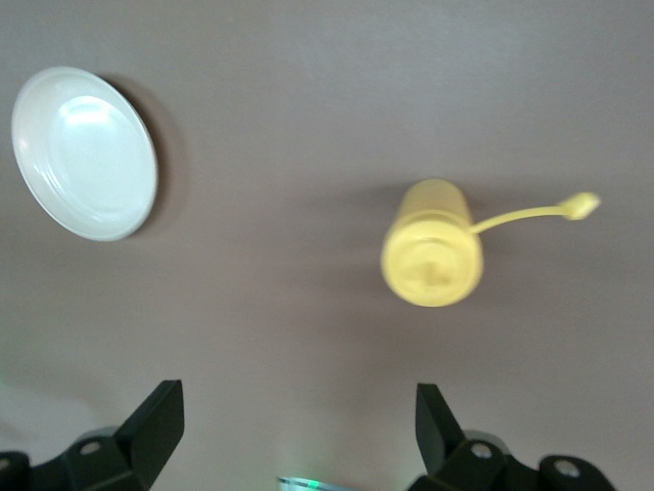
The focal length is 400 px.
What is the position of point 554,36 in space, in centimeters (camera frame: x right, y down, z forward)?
(19.2, -18.0, 33.5)

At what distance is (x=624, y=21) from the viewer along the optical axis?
1.051ft

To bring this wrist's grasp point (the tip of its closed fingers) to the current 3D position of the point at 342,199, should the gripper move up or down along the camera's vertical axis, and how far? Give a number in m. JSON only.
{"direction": "up", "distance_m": 0.111}

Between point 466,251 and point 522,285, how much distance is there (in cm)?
20.1

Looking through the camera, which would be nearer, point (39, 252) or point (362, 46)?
point (362, 46)

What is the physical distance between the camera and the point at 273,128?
421 millimetres

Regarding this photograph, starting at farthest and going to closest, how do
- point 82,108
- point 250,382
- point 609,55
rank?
point 250,382
point 82,108
point 609,55

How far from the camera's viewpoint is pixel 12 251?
0.58 metres

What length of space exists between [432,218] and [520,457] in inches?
15.16

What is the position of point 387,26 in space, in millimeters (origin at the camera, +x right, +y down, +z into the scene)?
(54, -205, 364)

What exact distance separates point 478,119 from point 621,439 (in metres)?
0.39

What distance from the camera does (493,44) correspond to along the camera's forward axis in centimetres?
34.8

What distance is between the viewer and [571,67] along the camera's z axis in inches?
13.33

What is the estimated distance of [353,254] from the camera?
0.45m

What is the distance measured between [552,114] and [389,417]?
0.39 m

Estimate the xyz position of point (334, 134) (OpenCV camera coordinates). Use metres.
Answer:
(0.005, -0.116, 0.408)

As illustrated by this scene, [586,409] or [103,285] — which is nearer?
[586,409]

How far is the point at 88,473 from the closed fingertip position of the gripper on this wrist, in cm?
8.4

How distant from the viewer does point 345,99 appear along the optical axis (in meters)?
0.39

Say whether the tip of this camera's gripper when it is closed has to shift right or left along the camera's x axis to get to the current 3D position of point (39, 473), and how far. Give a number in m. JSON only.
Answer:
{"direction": "left", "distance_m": 0.065}

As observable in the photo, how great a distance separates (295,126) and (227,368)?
0.34m

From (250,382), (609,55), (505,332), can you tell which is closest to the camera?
(609,55)

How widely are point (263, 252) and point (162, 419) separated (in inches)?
13.65

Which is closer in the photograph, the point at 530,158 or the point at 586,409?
the point at 530,158

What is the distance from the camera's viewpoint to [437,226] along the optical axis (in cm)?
25.1

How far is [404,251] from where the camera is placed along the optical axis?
256mm

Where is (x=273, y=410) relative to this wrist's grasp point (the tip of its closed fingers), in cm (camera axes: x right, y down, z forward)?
(-6.8, 16.9, 38.8)
